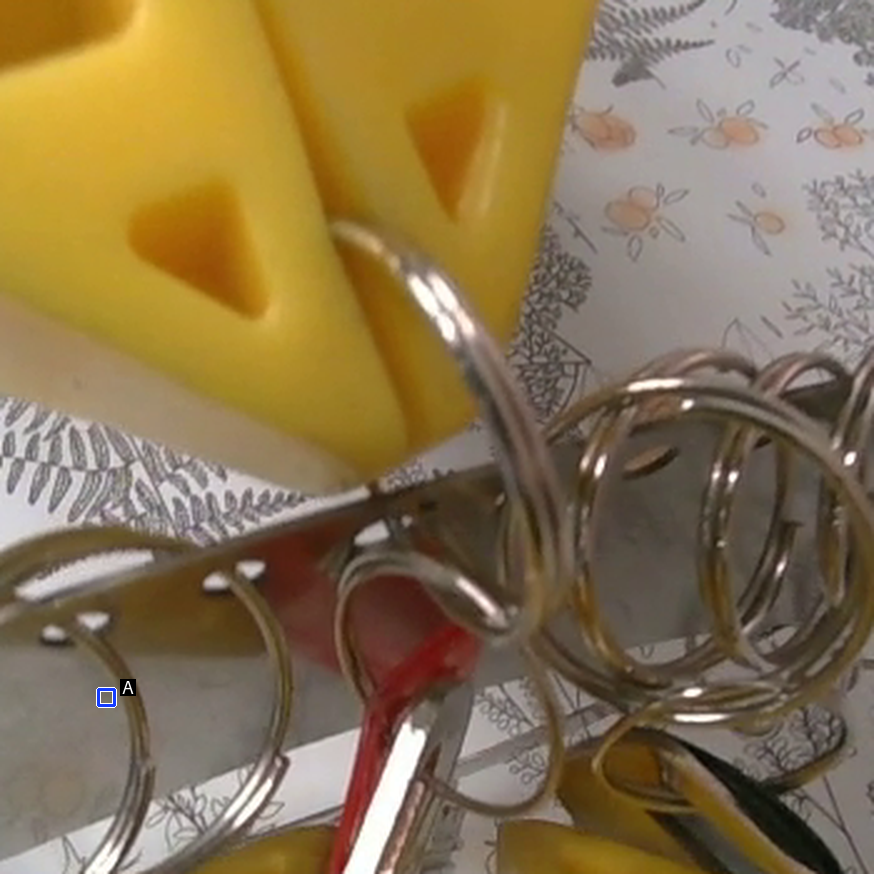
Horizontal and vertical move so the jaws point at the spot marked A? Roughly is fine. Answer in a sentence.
Before approaching the spot marked A, the arm must first move 0.03 metres to the left and 0.02 metres up.
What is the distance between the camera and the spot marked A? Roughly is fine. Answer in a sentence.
The depth of the spot marked A is 0.09 metres.
